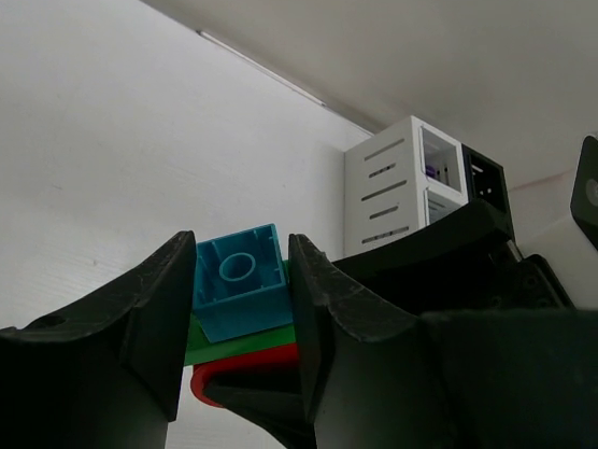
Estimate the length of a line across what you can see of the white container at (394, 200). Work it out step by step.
True size ≈ 18.1 cm
Opposite edges: (344, 208), (460, 149)
Size in pixels = sqrt((460 - 344)^2 + (208 - 149)^2) = 130 px
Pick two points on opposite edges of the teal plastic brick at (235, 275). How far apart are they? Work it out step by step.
True size ≈ 3.5 cm
Opposite edges: (225, 236), (250, 333)
Size in pixels = sqrt((250 - 225)^2 + (333 - 236)^2) = 100 px
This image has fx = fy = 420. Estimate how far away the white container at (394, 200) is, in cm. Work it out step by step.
Distance = focal length * true size / size in pixels = 420 * 18.1 / 130 = 58.5 cm
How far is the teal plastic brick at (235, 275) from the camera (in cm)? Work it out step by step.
Distance = focal length * true size / size in pixels = 420 * 3.5 / 100 = 14.7 cm
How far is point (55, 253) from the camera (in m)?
0.39
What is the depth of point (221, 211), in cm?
50.1
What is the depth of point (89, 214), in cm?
41.6
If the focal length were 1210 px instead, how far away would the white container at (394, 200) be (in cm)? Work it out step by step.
Distance = focal length * true size / size in pixels = 1210 * 18.1 / 130 = 168.5 cm
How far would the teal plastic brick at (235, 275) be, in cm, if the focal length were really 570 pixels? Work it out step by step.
Distance = focal length * true size / size in pixels = 570 * 3.5 / 100 = 19.9 cm
